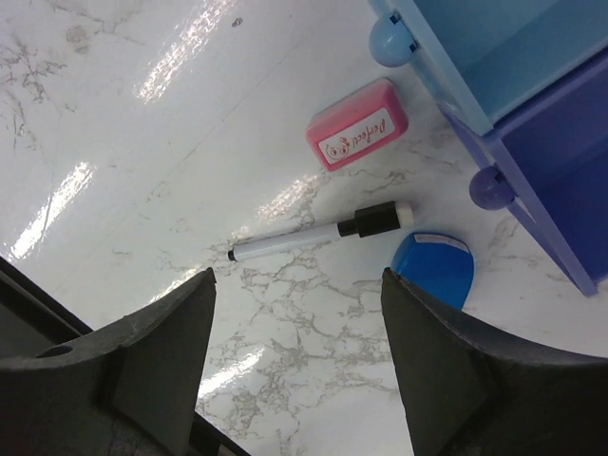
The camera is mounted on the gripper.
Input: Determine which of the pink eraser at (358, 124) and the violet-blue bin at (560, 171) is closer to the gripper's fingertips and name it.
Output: pink eraser
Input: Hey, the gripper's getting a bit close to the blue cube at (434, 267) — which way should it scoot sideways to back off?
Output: left
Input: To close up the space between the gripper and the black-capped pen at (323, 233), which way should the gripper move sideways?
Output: right
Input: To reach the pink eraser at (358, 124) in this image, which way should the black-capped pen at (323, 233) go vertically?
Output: up
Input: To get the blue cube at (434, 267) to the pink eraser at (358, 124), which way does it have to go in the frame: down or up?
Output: up
